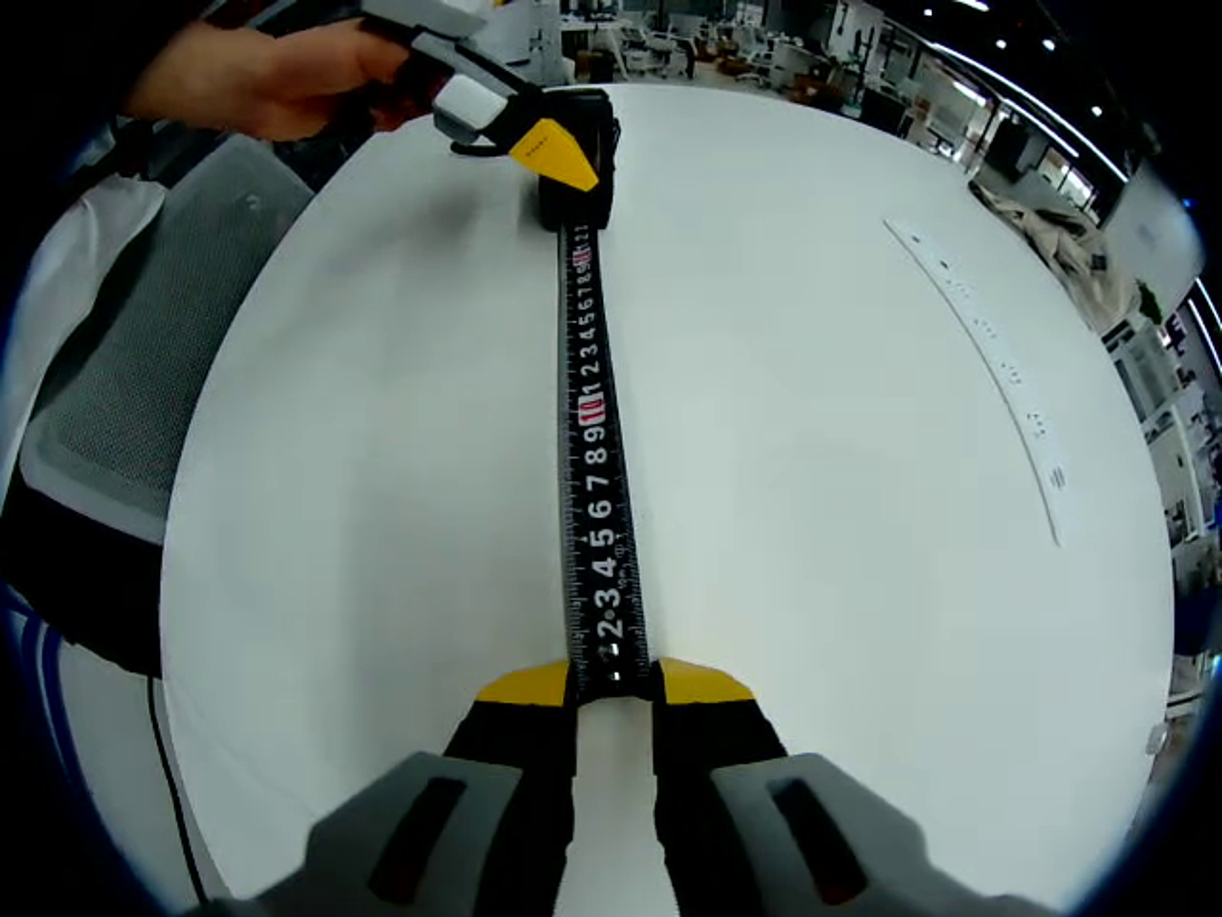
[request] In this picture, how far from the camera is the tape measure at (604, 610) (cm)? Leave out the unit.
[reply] 11.8
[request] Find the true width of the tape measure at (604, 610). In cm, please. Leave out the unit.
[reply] 2.3
